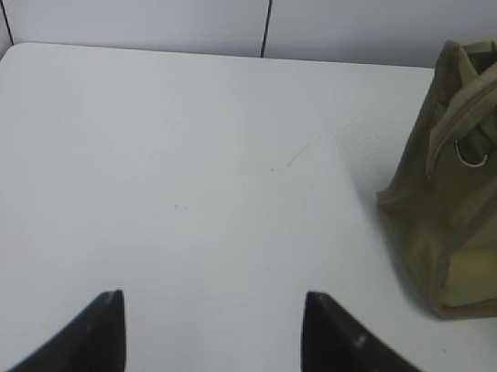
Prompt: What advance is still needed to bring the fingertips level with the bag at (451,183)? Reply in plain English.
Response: 0.271 m along the approach axis.

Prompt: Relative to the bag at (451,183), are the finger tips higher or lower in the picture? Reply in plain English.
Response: The finger tips are lower in the picture.

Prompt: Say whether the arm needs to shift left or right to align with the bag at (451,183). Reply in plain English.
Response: Right, judging by the image.

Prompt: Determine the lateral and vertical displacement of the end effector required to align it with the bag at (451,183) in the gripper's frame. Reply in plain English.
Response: The gripper should go 0.207 m to the right and 0.046 m down.

